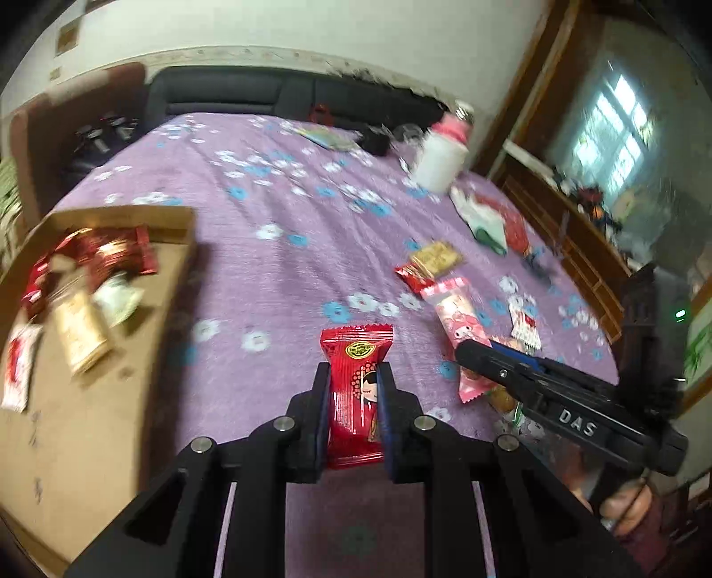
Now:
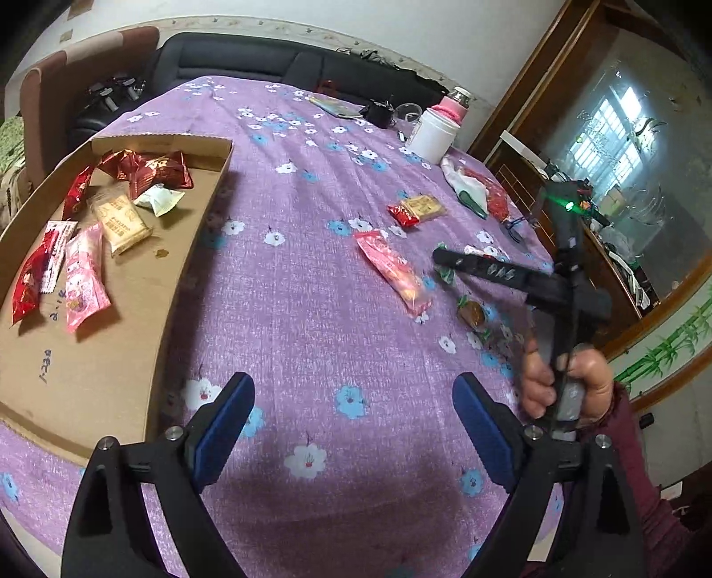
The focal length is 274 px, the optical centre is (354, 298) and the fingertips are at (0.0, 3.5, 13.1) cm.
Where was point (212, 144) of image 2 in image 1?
[174, 214]
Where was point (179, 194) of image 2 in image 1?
[136, 291]
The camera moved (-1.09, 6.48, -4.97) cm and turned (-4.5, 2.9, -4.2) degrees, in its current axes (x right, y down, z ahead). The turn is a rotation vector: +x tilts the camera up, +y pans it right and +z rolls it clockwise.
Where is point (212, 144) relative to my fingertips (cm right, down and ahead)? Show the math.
In image 1: (174, 214)
Lens distortion: significant, but it mostly cancels in the depth
With the camera's turn undone = (174, 214) rotated by (4.5, -2.9, 4.2) degrees = (155, 172)
Parallax in x = 155 - 212 = -57 px
Pixels from centre = 155 - 354 = -199 px
Depth = (focal length * move right - pixels from centre * move ahead) / parallax = (274 * (-1.09) - (-199) * (-4.97)) / (-57) = (-298.66 - 989.03) / (-57) = -1287.69 / (-57) = 22.6 cm
Right of the camera: about -15.0 cm
Down from the camera: about -16.3 cm
Offset = (right, down, depth) - fingertips = (-15.0, -16.3, 22.6) - (0.0, 3.5, 13.1) = (-15.0, -19.8, 9.5) cm
Would the fingertips close on that exact spot? no
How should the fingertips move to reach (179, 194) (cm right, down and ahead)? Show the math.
In image 1: (136, 291)
Lens distortion: too large to triangulate
Estimated depth: about 19.2 cm
Right of the camera: about -15.3 cm
Down from the camera: about -9.2 cm
Offset = (right, down, depth) - fingertips = (-15.3, -9.2, 19.2) - (0.0, 3.5, 13.1) = (-15.3, -12.7, 6.1) cm
Would the fingertips close on that exact spot? no
